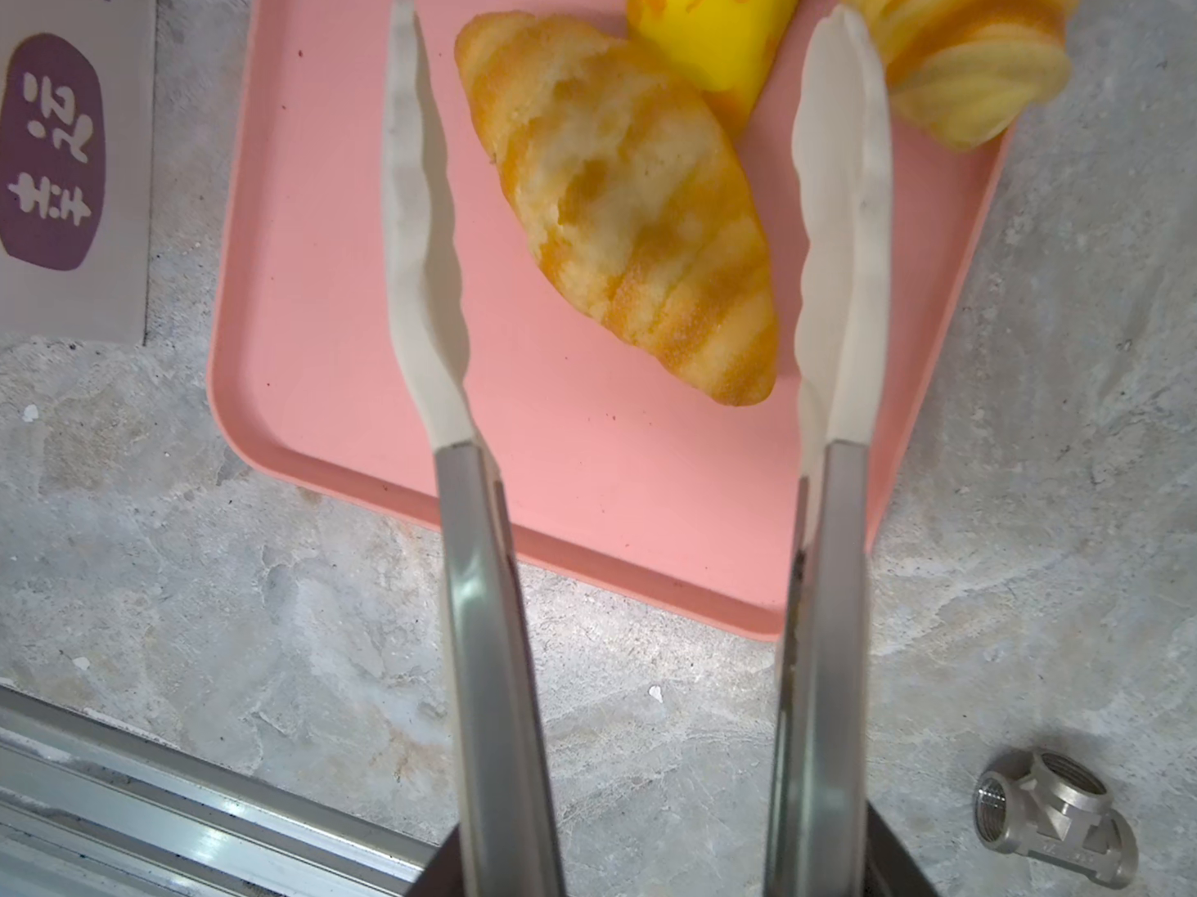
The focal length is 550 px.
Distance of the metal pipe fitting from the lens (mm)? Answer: ~201 mm
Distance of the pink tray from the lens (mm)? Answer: ~219 mm
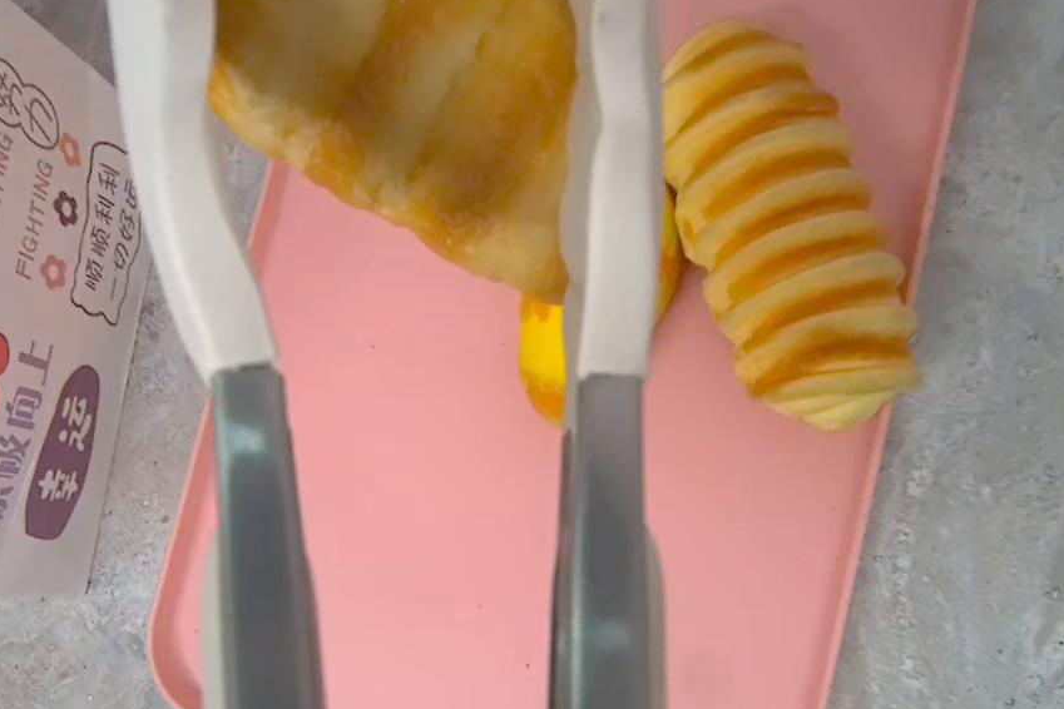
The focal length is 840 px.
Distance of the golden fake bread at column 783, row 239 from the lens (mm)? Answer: ~279 mm
